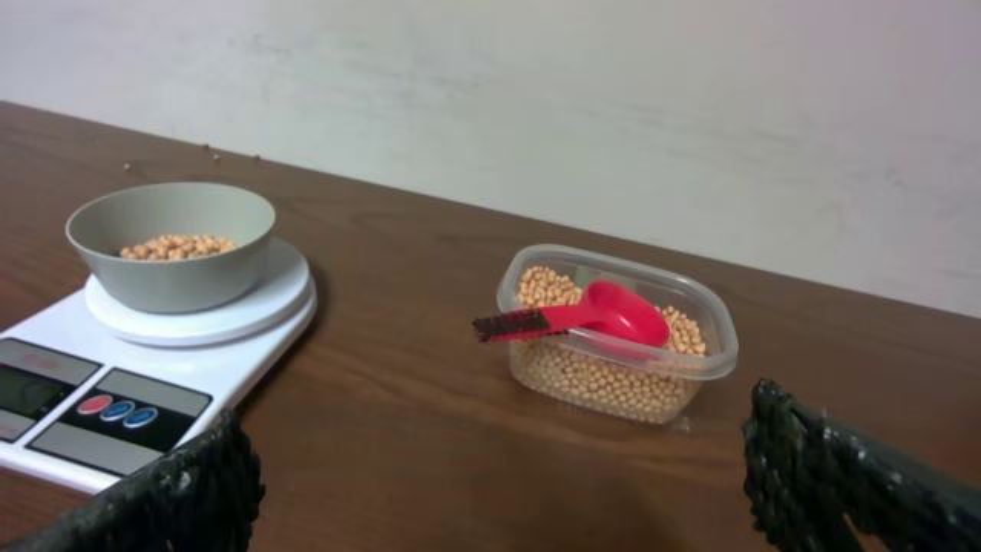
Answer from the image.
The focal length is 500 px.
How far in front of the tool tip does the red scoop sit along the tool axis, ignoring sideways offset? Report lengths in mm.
214

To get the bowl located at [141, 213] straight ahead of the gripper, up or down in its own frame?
down

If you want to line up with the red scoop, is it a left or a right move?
right

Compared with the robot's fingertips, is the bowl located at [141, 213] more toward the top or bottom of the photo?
top

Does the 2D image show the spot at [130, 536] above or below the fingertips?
below

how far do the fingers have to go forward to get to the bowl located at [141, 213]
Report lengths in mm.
267

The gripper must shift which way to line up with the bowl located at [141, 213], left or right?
left

